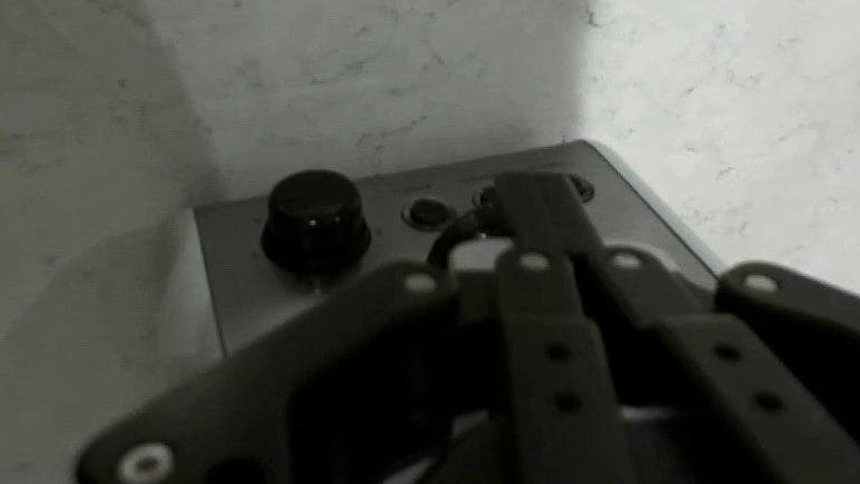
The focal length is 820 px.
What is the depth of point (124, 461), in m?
0.086
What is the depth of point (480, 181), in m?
0.262
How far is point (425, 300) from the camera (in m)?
0.117
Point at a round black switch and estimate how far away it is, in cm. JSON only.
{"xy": [317, 233], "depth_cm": 21.3}
